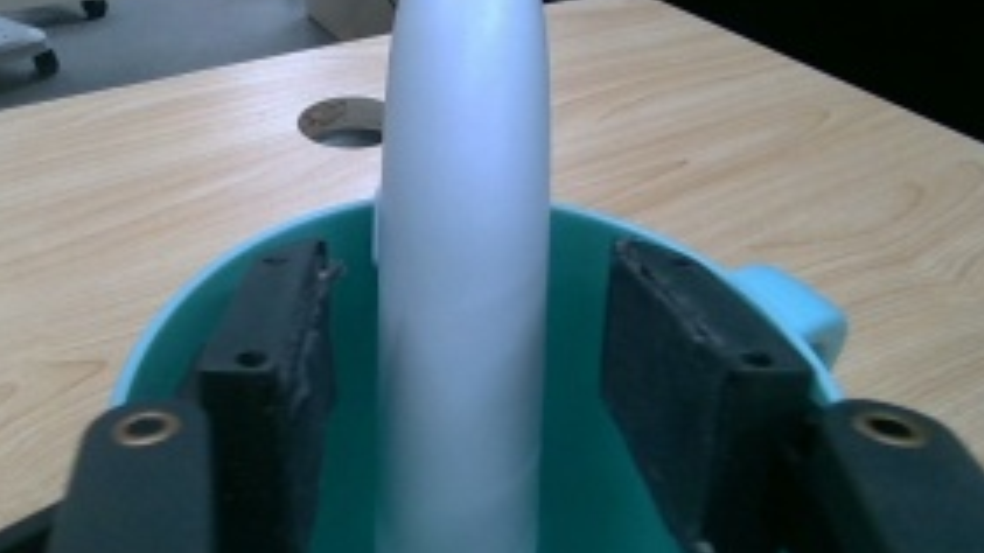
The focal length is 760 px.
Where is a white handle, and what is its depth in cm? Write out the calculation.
Pixel: (460, 274)
Opposite edges: (376, 259), (548, 259)
Apparent size = 548 - 376 = 172 px
Physical size ~ 2.1 cm
Depth = focal length * physical size / apparent size = 760 * 2.1 / 172 = 9.3 cm
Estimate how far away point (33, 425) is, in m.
0.211
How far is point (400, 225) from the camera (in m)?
0.093
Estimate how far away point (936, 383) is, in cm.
22.9
